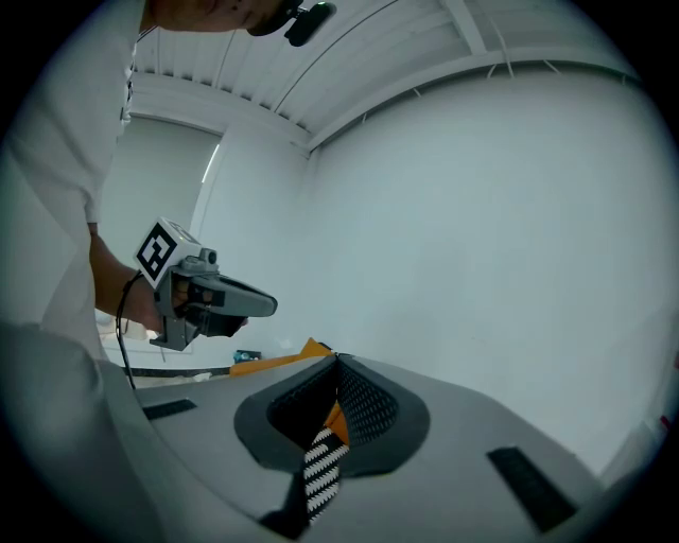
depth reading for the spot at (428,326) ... 28.1 inches
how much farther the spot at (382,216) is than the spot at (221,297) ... 34.0 inches
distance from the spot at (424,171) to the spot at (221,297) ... 45.2 inches
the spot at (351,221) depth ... 47.9 inches
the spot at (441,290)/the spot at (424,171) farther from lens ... The spot at (424,171)
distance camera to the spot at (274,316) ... 66.2 inches
